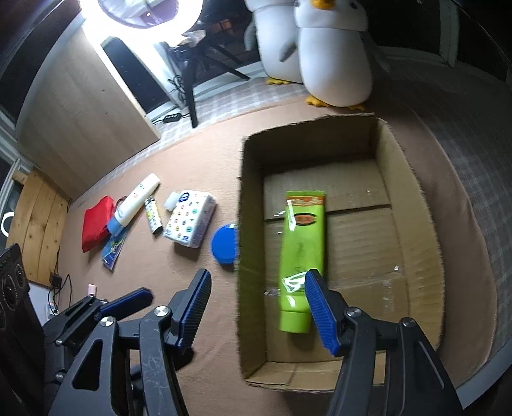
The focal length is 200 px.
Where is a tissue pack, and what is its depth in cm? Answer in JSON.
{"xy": [189, 223], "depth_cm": 24.7}
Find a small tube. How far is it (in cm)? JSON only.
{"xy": [153, 218], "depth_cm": 30.8}
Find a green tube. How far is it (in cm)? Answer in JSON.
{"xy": [301, 259], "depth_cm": 19.0}
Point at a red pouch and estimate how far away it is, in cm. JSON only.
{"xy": [96, 222], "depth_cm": 33.5}
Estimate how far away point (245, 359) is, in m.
0.139
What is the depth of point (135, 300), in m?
0.142
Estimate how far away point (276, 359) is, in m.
0.173
